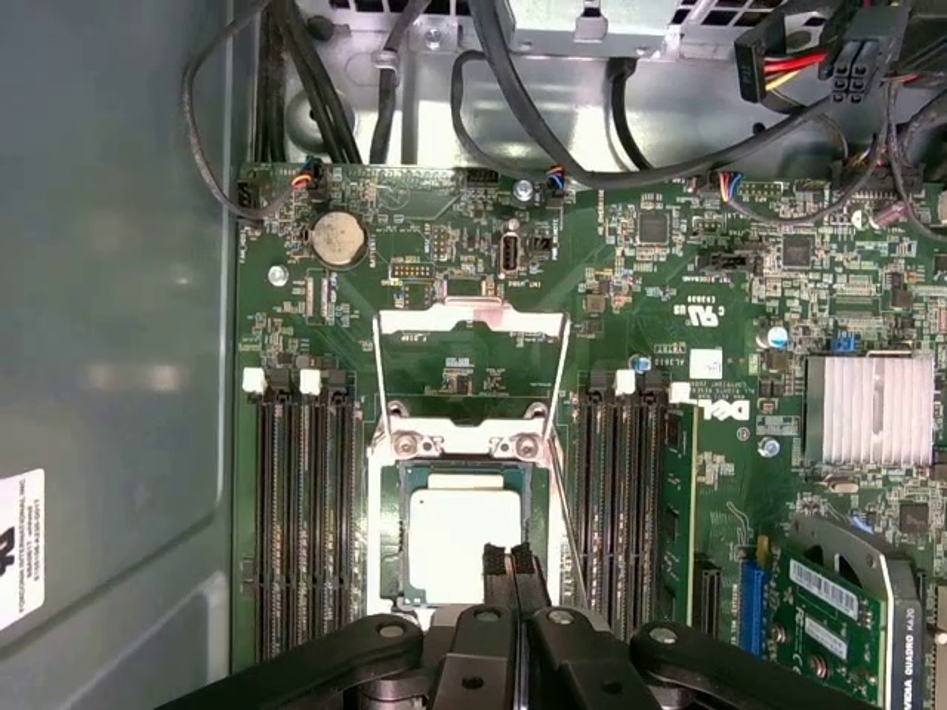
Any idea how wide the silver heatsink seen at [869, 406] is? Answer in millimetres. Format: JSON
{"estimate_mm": 51}
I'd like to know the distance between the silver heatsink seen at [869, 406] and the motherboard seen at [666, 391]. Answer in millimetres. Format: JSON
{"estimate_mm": 83}
